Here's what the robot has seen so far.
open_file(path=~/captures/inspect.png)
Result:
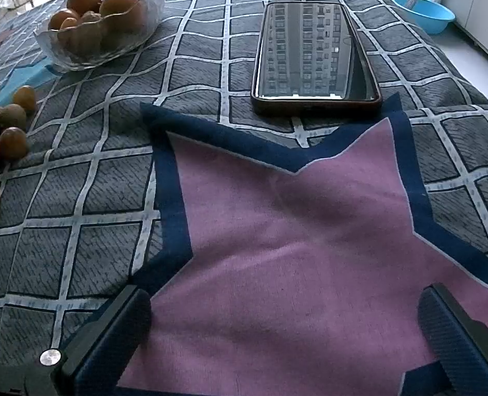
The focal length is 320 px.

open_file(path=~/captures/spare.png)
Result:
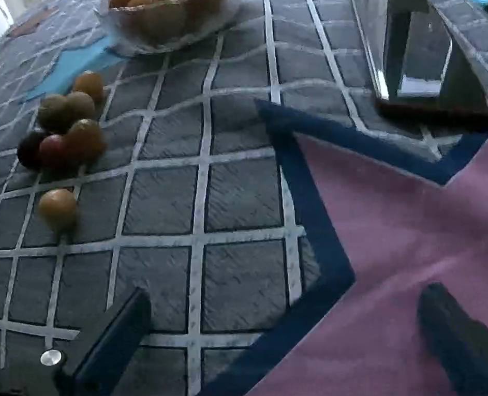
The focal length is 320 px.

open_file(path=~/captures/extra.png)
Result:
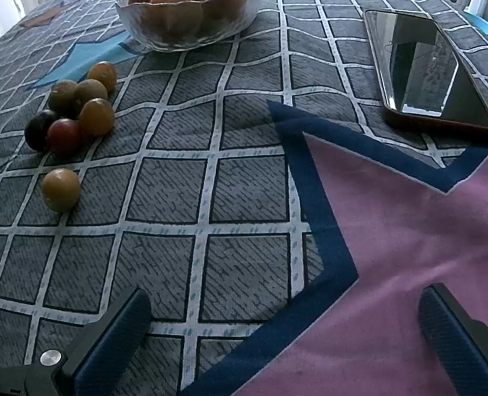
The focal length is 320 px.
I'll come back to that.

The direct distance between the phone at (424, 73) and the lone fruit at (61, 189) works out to 22.7 centimetres.
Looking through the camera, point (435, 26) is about 21.6 centimetres away.
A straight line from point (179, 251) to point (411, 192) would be 10.2 centimetres long.
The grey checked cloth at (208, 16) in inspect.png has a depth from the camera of 27.0 centimetres.
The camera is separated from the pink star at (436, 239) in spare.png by 11.1 centimetres.
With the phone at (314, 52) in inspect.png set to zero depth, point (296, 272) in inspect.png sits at -8.1 centimetres.
